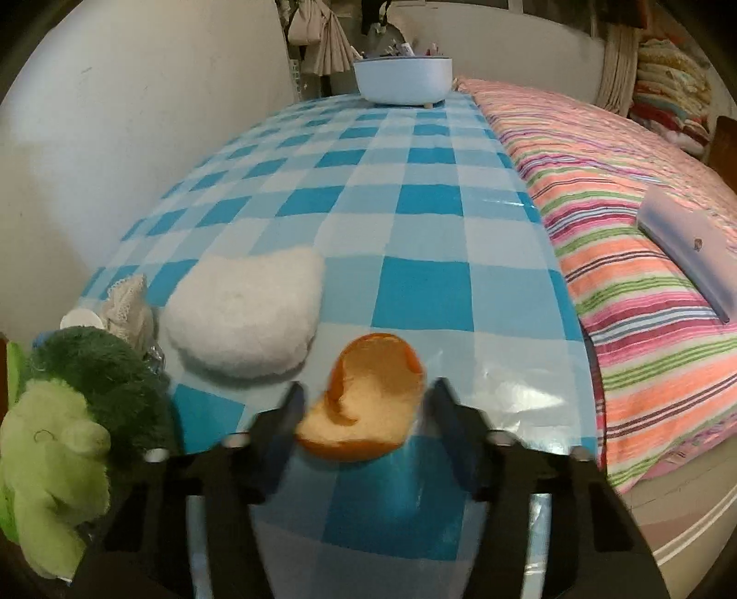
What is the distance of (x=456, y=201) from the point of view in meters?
0.216

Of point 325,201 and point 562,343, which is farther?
point 325,201

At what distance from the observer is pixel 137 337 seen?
0.133m

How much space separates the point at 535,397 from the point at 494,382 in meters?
0.022

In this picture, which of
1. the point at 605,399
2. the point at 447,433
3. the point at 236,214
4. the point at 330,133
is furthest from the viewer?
the point at 330,133

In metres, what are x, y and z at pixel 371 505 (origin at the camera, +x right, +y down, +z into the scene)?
(0.001, 0.078, 0.096)

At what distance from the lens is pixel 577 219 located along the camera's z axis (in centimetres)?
20.9

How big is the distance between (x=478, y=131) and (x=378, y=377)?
1.371 ft

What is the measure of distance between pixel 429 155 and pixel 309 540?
1.160ft

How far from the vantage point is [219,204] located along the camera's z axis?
0.933ft

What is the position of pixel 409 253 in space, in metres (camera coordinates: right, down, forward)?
(0.027, -0.040, 0.183)

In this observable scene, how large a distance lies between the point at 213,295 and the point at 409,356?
9.5 cm

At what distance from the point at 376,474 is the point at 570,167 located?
0.390m

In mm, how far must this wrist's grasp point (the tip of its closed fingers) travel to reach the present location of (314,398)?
27

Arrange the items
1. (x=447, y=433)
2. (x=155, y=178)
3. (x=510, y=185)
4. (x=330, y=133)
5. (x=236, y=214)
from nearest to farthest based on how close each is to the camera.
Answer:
(x=447, y=433), (x=510, y=185), (x=236, y=214), (x=330, y=133), (x=155, y=178)

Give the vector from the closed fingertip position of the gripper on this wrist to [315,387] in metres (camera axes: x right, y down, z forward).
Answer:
(-0.027, -0.001, 0.003)

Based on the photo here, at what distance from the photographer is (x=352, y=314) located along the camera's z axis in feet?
0.516

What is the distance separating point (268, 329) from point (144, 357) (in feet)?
0.336

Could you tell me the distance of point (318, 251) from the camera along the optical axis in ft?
0.645

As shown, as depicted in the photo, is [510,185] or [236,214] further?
[236,214]

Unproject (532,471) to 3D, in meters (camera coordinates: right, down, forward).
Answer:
(0.043, 0.041, 0.057)

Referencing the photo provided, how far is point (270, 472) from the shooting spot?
0.071 metres

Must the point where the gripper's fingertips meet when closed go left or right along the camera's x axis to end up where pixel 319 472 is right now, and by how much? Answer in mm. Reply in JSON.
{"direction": "left", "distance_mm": 22}

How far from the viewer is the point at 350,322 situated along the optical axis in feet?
0.505

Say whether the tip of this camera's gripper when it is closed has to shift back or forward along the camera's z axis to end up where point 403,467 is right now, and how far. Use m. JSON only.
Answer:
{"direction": "back", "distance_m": 0.025}

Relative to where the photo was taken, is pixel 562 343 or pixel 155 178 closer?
pixel 562 343

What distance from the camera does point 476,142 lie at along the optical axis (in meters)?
0.308
